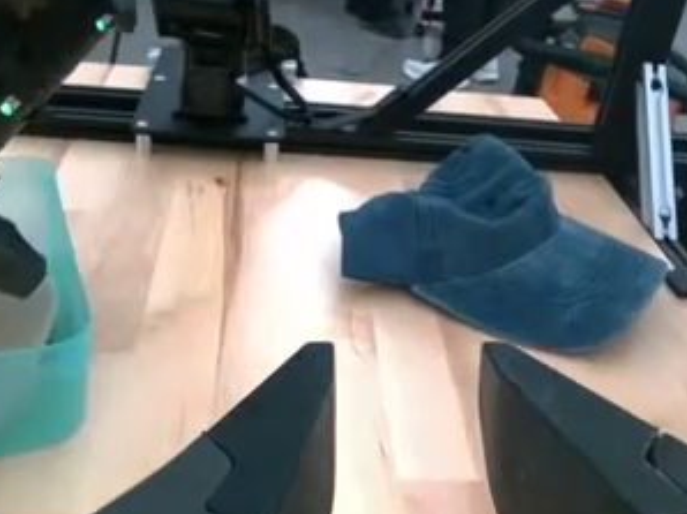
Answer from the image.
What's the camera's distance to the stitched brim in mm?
470
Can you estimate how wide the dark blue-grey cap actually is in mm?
183
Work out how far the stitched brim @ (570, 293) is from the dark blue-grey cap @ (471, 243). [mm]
70
